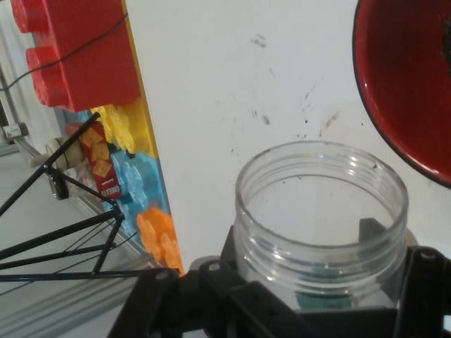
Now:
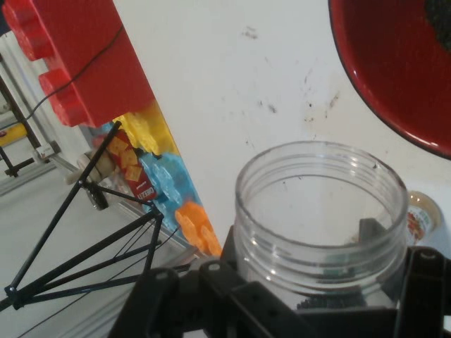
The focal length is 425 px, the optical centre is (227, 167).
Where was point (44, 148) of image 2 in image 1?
[12, 128]
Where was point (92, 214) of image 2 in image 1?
[49, 203]
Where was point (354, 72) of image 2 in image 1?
[365, 84]
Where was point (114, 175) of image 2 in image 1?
[81, 167]
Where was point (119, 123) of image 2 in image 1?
[97, 115]
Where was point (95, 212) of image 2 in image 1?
[53, 201]
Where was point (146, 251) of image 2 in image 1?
[99, 250]
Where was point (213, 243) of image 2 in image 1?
[171, 253]
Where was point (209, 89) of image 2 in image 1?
[205, 91]
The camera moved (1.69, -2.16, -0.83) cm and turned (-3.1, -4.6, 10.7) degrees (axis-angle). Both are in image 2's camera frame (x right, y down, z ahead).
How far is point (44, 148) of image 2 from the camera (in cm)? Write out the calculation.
Same point in image 1: (12, 128)
Lens distortion: small
With the camera's turn undone = (12, 128) rotated by (3.1, 4.6, -10.7) degrees = (47, 143)
Parallax in y = 143 - 148 = -5 px, too small to triangulate
Estimated depth: about 184.0 cm
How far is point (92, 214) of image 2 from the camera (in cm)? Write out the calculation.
Same point in image 1: (49, 203)
Lens distortion: small
With the camera's turn undone = (49, 203) rotated by (3.1, 4.6, -10.7) degrees = (96, 208)
Parallax in y = 208 - 214 = -6 px, too small to triangulate
Estimated depth: about 181.3 cm
